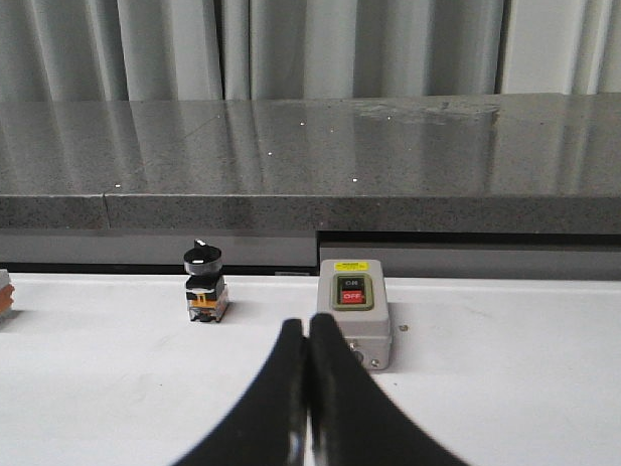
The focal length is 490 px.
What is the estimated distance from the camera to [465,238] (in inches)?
20.27

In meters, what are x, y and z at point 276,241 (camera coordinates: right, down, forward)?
(-0.037, 0.009, 0.537)

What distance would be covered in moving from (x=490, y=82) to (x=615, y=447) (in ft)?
2.887

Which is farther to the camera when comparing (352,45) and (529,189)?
(352,45)

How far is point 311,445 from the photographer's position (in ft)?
0.311

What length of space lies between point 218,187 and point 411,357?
26.4 cm

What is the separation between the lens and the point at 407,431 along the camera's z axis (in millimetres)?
70

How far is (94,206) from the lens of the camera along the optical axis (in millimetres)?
520

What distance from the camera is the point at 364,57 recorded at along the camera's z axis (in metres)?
1.079

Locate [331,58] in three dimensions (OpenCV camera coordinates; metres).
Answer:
(0.046, -0.381, 1.078)

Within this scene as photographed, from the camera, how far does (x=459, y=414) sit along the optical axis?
359 millimetres

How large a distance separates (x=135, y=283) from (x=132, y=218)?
0.235 ft

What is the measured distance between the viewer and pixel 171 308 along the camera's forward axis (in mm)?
494

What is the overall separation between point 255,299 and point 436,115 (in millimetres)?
520

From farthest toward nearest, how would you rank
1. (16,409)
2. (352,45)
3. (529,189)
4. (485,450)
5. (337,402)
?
(352,45)
(529,189)
(16,409)
(485,450)
(337,402)

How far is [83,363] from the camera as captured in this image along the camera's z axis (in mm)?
418

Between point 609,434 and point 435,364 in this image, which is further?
point 435,364

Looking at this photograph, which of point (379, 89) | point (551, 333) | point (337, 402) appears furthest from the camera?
point (379, 89)

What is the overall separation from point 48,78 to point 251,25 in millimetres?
490

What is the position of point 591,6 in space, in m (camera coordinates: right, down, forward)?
(0.534, -0.431, 0.945)

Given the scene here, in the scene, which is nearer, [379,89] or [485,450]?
[485,450]

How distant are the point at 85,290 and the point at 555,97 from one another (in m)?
0.911

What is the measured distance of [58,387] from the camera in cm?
39.2
